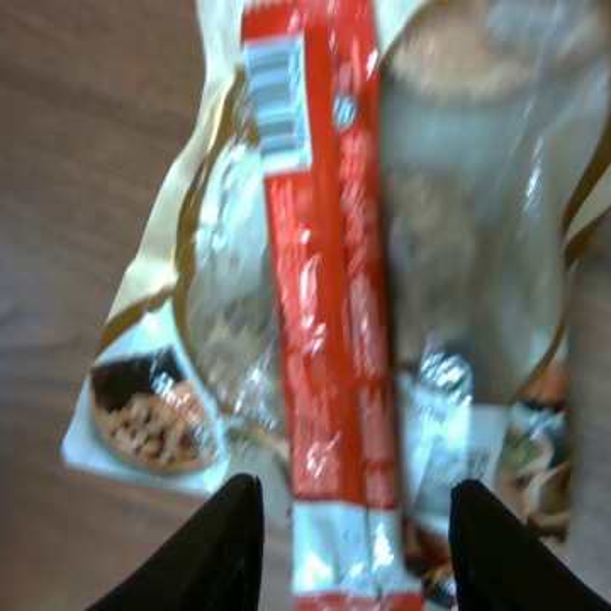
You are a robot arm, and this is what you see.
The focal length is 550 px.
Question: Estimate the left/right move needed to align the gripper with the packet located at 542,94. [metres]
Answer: 0.039 metres right.

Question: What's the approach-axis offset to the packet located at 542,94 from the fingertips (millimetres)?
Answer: Roughly 55 millimetres.

